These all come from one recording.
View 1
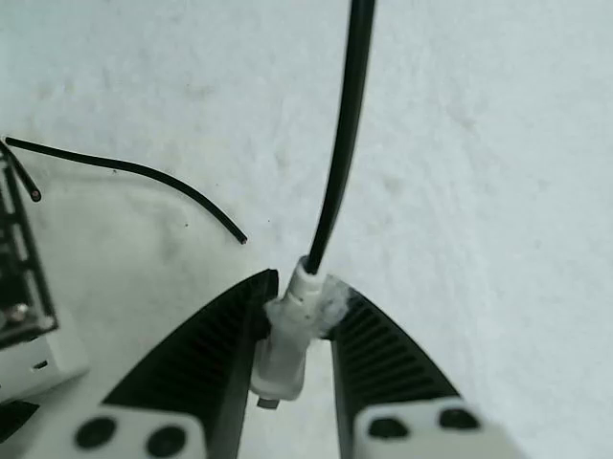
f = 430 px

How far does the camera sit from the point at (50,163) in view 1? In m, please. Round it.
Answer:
0.23 metres
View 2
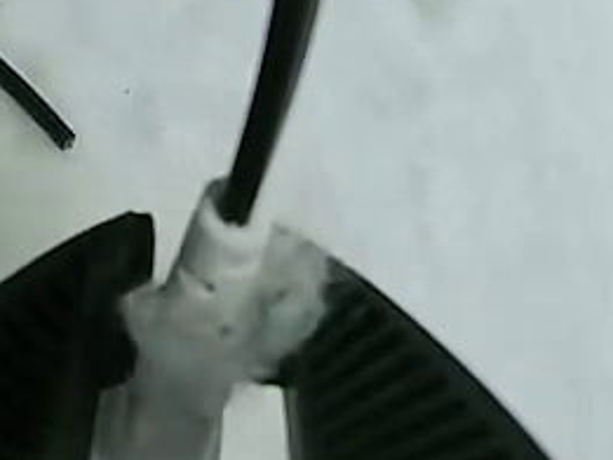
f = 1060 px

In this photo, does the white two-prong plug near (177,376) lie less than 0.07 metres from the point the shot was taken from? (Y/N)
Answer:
N
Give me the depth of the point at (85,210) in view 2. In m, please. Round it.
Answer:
0.21 metres
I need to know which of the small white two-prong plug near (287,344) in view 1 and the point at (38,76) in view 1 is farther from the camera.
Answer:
the point at (38,76) in view 1
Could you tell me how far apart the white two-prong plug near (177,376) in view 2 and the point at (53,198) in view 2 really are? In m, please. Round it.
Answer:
0.09 metres
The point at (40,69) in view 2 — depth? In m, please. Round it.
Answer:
0.21 metres
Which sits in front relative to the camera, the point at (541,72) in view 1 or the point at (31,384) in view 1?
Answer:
the point at (31,384) in view 1
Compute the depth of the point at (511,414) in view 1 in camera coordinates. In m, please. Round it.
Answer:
0.19 metres
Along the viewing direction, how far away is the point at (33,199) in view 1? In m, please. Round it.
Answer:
0.22 metres
